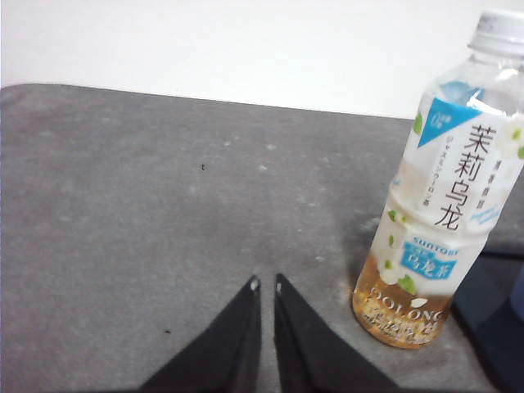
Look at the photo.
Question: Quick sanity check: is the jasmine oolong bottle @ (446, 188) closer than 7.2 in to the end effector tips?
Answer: Yes

